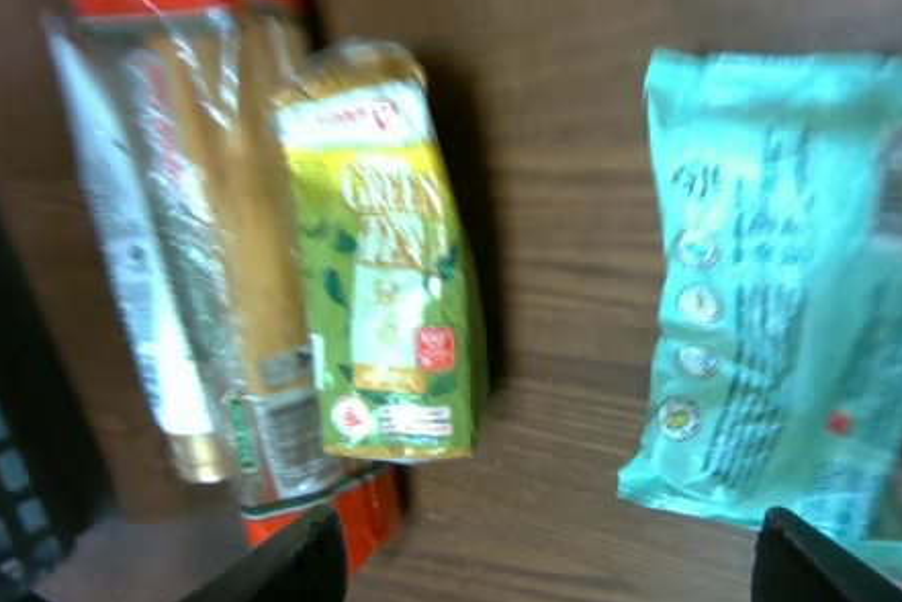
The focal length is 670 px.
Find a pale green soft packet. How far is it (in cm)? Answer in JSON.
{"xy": [835, 158], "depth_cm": 15.0}
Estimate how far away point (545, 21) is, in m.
0.202
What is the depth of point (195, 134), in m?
0.224
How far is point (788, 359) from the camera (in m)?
0.169
